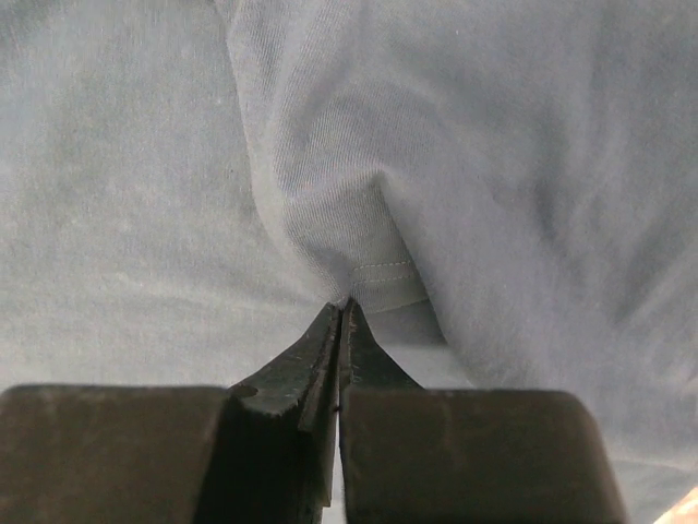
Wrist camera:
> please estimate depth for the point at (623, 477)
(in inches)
Roughly 7.4 inches.
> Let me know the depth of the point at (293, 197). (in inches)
It's roughly 5.0 inches from the lens.
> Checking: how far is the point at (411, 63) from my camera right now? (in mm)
Looks like 121 millimeters.
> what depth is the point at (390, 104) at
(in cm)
Maybe 12.5 centimeters.
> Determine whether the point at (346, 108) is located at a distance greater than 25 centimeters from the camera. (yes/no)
no
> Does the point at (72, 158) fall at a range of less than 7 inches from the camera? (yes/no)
yes
